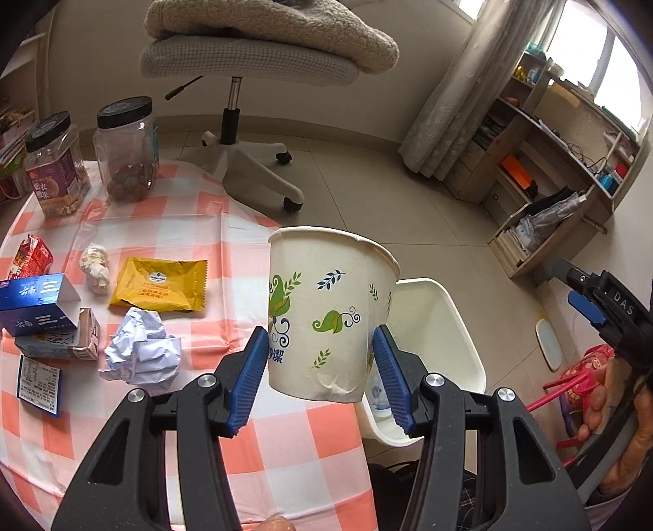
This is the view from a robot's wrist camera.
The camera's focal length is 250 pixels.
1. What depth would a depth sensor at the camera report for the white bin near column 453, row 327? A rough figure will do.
The camera is 0.38 metres from the white bin near column 453, row 327.
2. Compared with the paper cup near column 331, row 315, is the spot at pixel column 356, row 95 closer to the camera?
No
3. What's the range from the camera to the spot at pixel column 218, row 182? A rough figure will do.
The depth is 0.44 metres.
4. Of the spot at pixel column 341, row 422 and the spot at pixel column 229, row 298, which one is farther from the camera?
The spot at pixel column 229, row 298.
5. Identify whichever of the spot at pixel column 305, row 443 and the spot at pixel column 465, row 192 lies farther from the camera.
The spot at pixel column 465, row 192 is the farther one.
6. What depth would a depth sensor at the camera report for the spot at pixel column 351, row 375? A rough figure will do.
I'd estimate 0.11 metres.
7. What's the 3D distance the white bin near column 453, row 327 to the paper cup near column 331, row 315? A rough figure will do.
Estimated: 0.36 metres.
